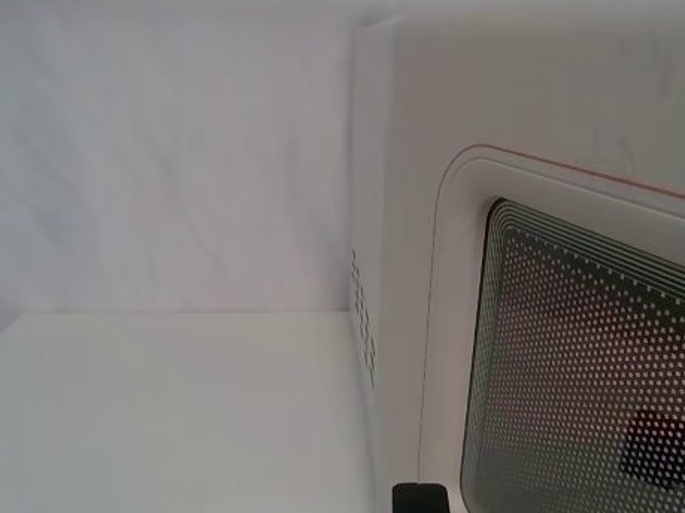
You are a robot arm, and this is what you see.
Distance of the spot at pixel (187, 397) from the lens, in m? That's 0.436 m.
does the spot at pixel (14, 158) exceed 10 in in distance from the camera Yes.
